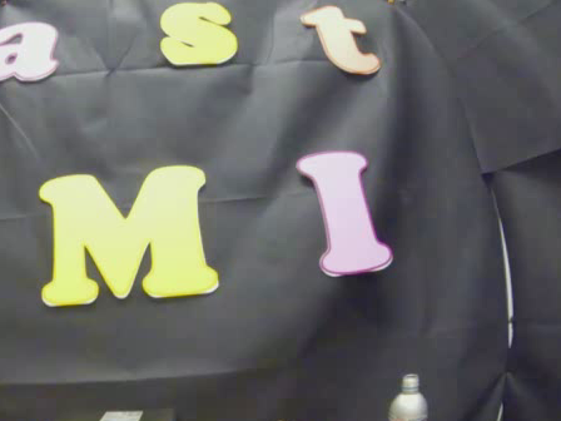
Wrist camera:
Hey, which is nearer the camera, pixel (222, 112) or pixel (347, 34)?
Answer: pixel (222, 112)
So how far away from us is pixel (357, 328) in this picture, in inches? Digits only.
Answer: 34.1
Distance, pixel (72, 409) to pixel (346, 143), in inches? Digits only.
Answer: 36.2
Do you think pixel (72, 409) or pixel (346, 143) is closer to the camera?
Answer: pixel (72, 409)
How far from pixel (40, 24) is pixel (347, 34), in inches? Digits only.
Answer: 33.2
